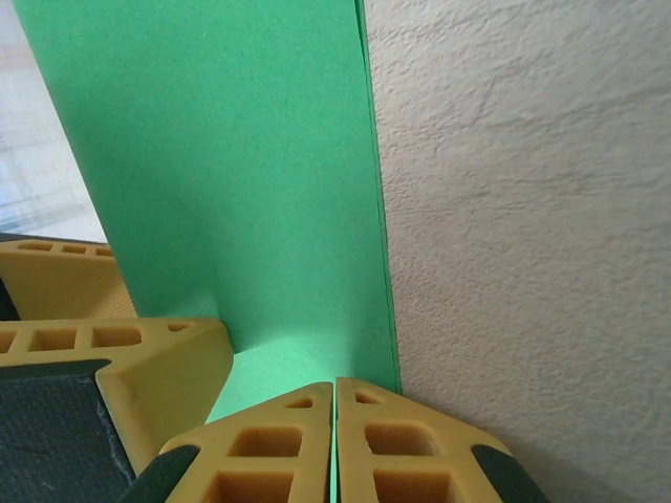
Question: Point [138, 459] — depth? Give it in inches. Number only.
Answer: 3.2

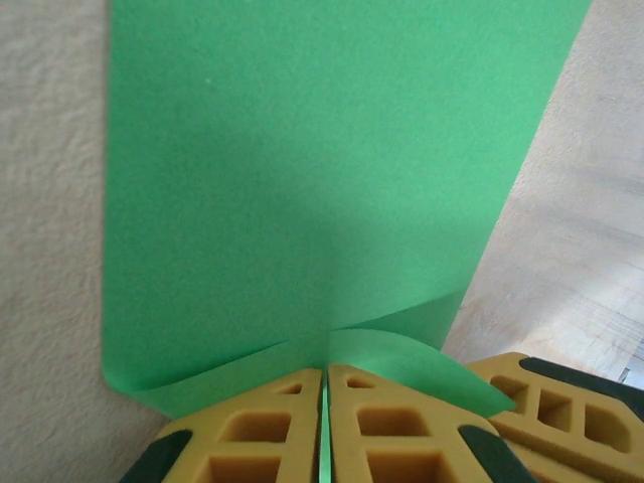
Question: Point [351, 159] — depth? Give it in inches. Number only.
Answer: 2.8

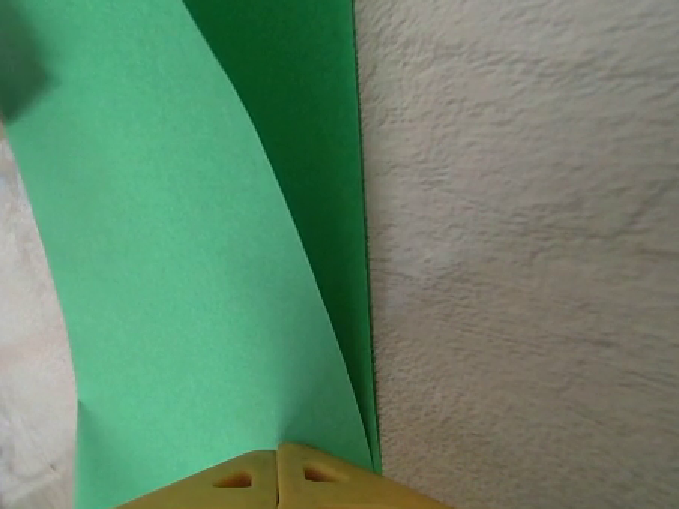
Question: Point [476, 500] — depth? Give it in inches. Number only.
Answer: 2.6

